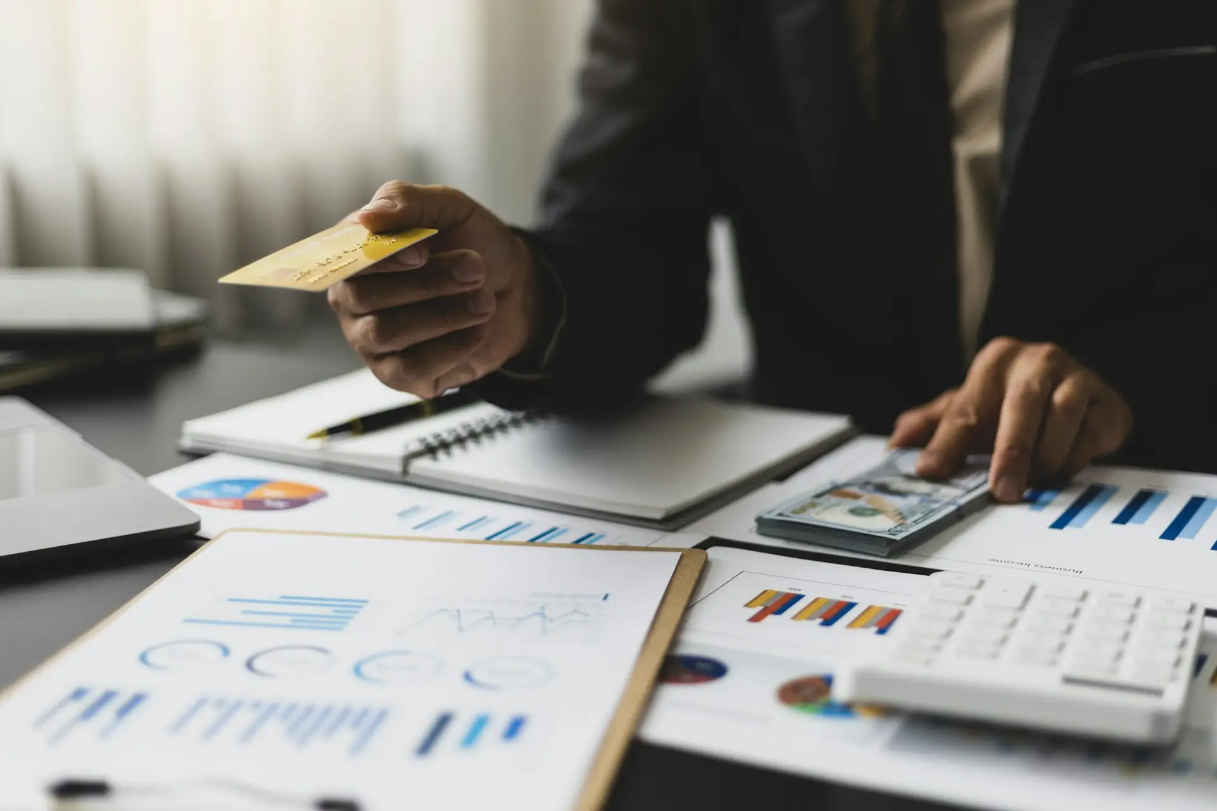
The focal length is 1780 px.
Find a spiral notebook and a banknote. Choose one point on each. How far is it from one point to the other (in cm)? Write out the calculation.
Spiral notebook: pixel (534, 448), depth ≈ 91.8 cm
Banknote: pixel (879, 506), depth ≈ 82.0 cm
Difference across the image ≈ 16.5 cm
Depth difference = 91.8 - 82.0 = 9.8 cm
Straight-line distance = √(difference across the image² + depth difference²) = √(16.5² + 9.8²) = 19.2 cm
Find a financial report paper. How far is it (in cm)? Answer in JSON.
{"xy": [367, 507], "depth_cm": 84.2}
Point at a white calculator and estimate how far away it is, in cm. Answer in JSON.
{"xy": [1038, 656], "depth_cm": 63.7}
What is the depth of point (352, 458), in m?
0.894
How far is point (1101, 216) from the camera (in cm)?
110.3
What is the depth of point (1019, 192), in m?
1.085
